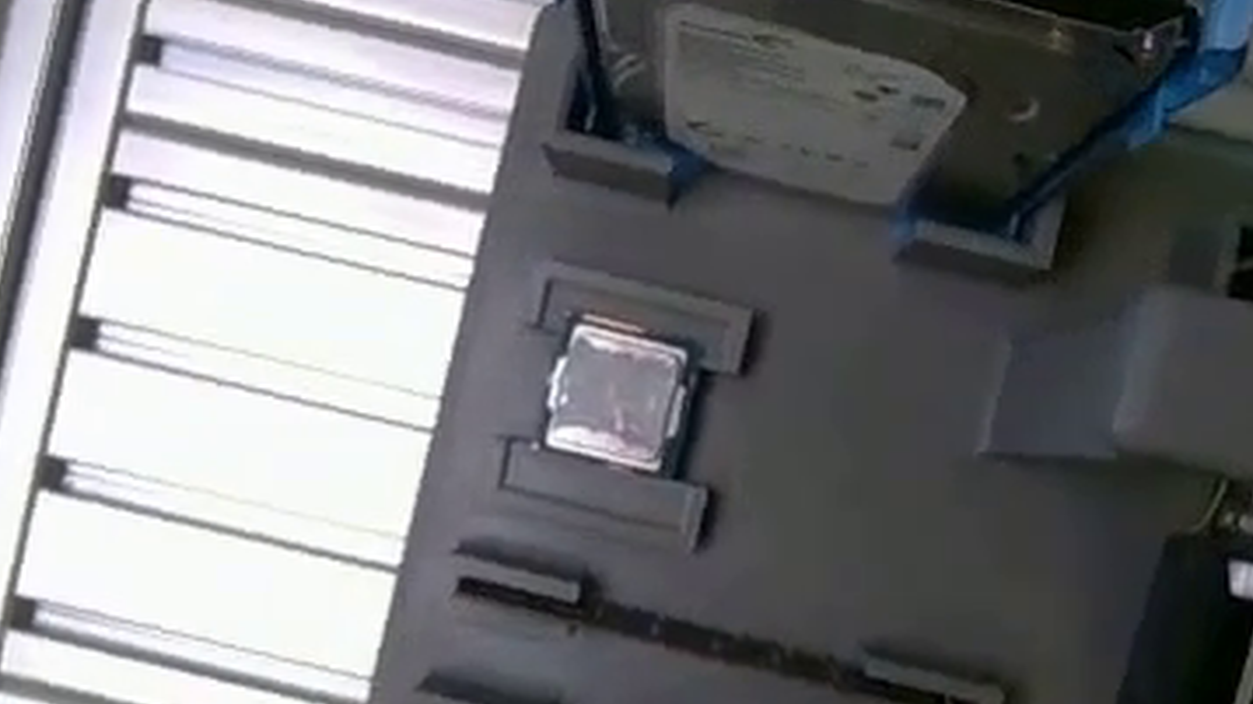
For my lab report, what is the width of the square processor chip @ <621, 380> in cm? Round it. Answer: 3
